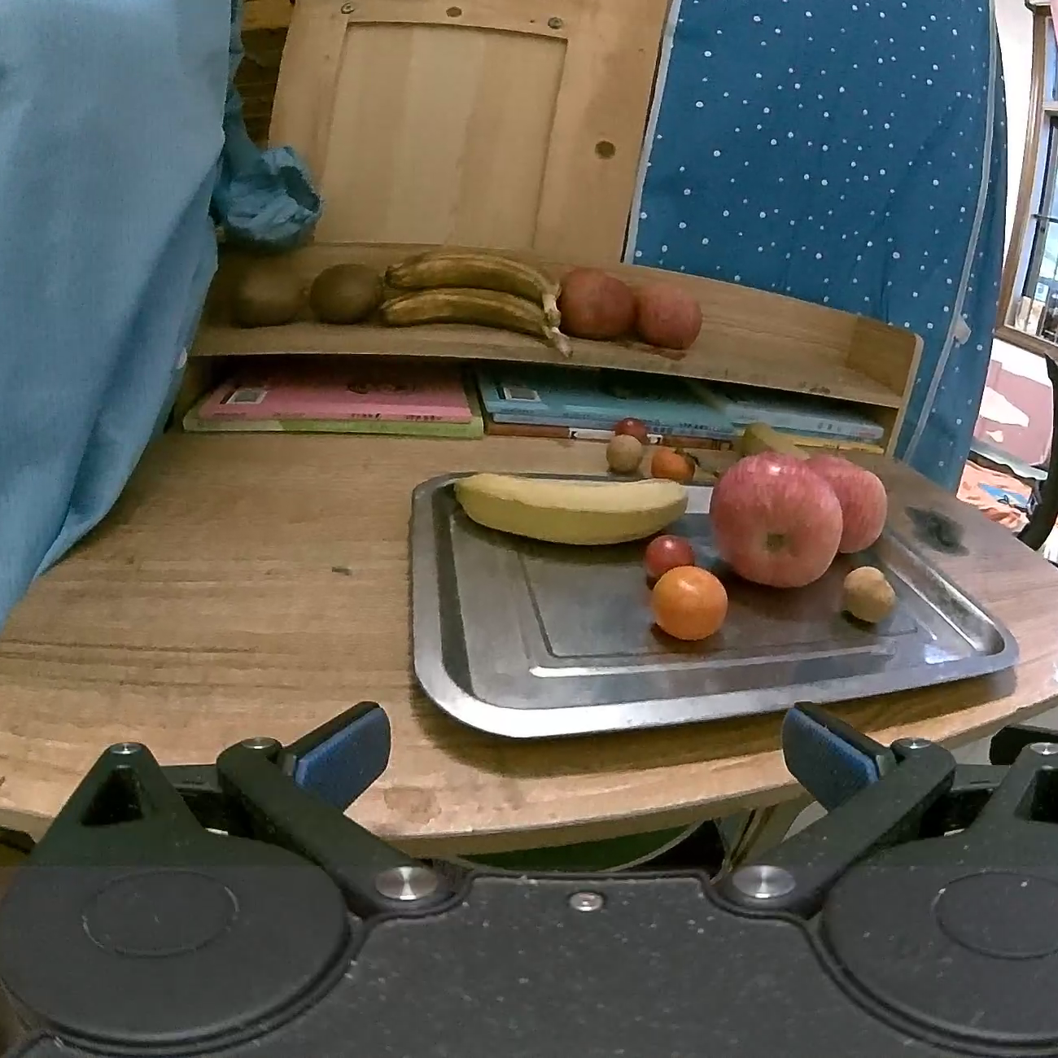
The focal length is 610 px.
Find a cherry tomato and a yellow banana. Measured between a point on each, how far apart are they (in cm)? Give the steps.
Cherry tomato: pixel (668, 554), depth ≈ 28.8 cm
Yellow banana: pixel (571, 508), depth ≈ 30.0 cm
Gap in the image plane ≈ 5.1 cm
Depth gap = 30.0 - 28.8 = 1.2 cm
Total distance = √(gap in the image plane² + depth gap²) = √(5.1² + 1.2²) = 5.2 cm
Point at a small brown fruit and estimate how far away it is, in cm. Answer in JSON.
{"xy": [867, 592], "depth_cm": 28.4}
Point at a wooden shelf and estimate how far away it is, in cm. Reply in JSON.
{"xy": [783, 340], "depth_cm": 61.4}
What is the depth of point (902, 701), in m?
0.239
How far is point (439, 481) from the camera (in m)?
0.331
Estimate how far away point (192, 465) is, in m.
0.330
